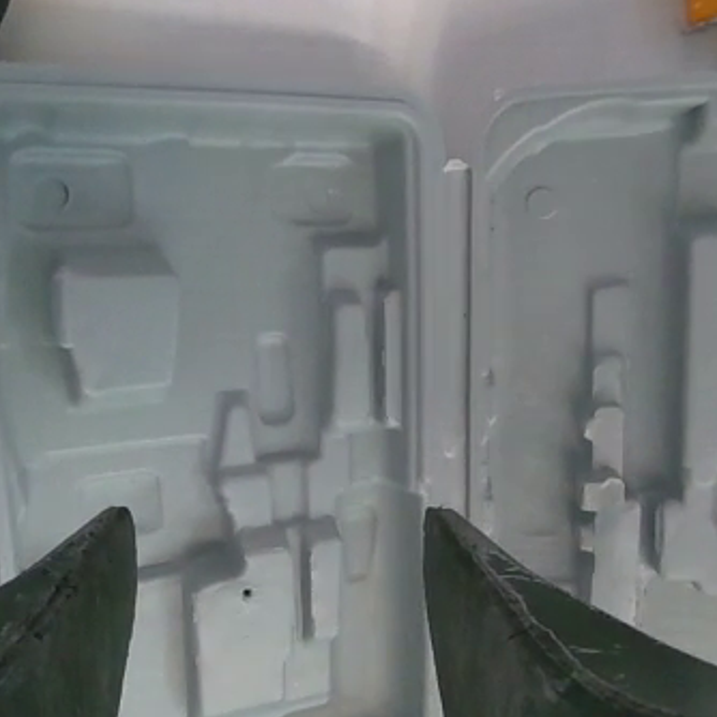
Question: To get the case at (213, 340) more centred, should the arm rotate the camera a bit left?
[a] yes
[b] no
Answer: a

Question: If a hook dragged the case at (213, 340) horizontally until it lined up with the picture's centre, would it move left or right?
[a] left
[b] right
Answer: b

